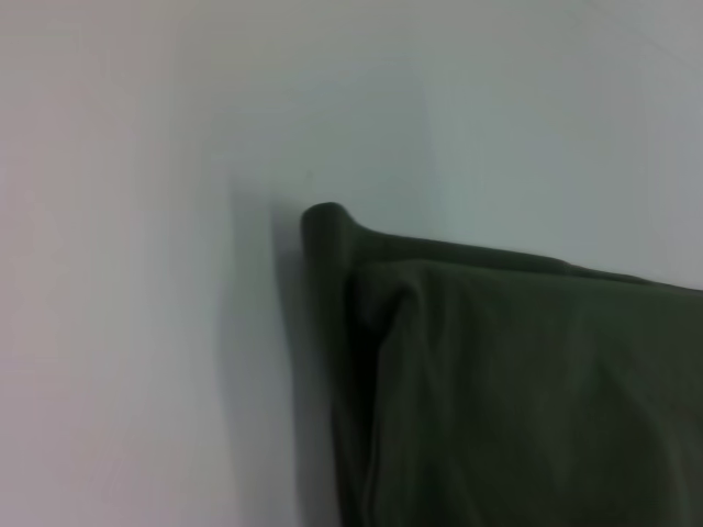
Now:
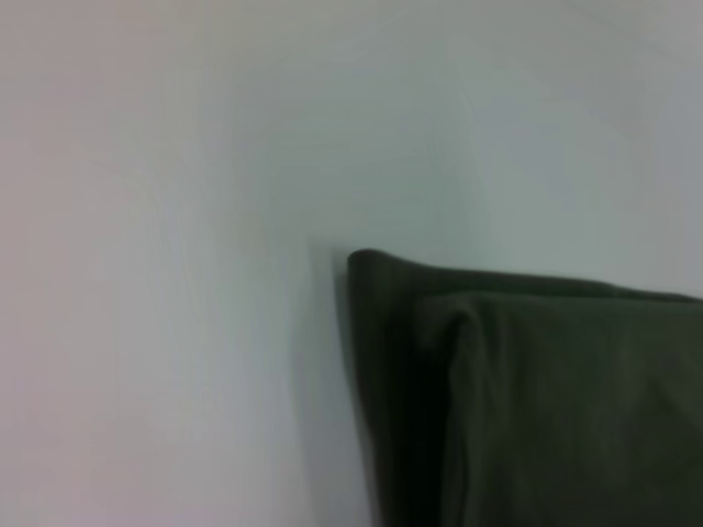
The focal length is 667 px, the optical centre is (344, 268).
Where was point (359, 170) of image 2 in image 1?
[302, 128]
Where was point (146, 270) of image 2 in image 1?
[44, 224]
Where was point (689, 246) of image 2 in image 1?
[643, 228]
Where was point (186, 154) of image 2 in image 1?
[99, 95]
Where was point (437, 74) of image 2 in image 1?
[392, 31]
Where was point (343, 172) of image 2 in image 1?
[283, 129]
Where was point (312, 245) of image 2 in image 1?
[244, 206]
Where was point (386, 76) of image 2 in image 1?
[335, 28]
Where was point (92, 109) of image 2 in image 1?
out of view
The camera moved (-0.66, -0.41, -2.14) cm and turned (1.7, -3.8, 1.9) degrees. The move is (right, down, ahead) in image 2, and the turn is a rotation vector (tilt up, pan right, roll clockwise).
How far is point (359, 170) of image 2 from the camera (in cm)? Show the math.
In image 1: (302, 128)
Lens distortion: small
With the camera's turn undone = (302, 128) rotated by (-1.7, 3.8, -1.9) degrees = (342, 150)
Parallax in y = 150 − 170 = -20 px
Pixels from centre = 150 − 268 = -118 px
Depth = (focal length × move down − pixels from centre × move ahead) ÷ parallax = (667 × (-0.41) − (-118) × (-2.14)) ÷ (-20) = (-273.47 − 252.52) ÷ (-20) = -525.99 ÷ (-20) = 26.3 cm
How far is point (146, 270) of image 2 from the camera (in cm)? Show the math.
In image 1: (44, 224)
Lens distortion: small
With the camera's turn undone = (44, 224) rotated by (-1.7, 3.8, -1.9) degrees = (95, 254)
Parallax in x = 95 − 146 = -51 px
Pixels from centre = 95 − 344 = -249 px
Depth = (focal length × move right − pixels from centre × move ahead) ÷ parallax = (667 × (-0.66) − (-249) × (-2.14)) ÷ (-51) = (-440.22 − 532.86) ÷ (-51) = -973.08 ÷ (-51) = 19.1 cm
